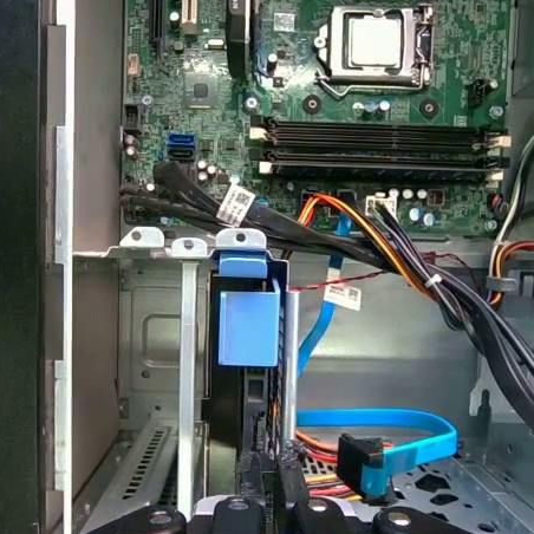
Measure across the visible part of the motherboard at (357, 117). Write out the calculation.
True size ~ 24.2 cm
Endpoints: (123, 117), (505, 117)
Size in the image = 505 - 123 = 382 px
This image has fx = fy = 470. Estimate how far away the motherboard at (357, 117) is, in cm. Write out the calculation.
Depth = focal length * true size / size in the image = 470 * 24.2 / 382 = 29.8 cm
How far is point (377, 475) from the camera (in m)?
0.147
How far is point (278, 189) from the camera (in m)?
0.298
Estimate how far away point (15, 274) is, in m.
0.145
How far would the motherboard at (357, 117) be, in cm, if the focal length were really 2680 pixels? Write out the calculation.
Depth = focal length * true size / size in the image = 2680 * 24.2 / 382 = 169.8 cm
